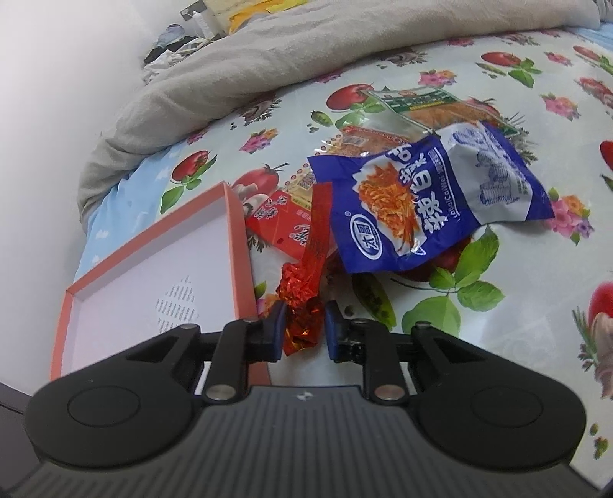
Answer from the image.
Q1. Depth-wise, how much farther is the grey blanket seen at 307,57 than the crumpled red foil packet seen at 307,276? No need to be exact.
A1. Around 24 cm

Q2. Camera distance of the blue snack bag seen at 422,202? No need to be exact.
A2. Around 17 cm

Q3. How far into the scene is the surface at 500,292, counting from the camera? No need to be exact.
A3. Around 15 cm

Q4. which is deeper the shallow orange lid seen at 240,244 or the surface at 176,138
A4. The surface at 176,138

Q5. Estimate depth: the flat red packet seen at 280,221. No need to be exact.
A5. Around 25 cm

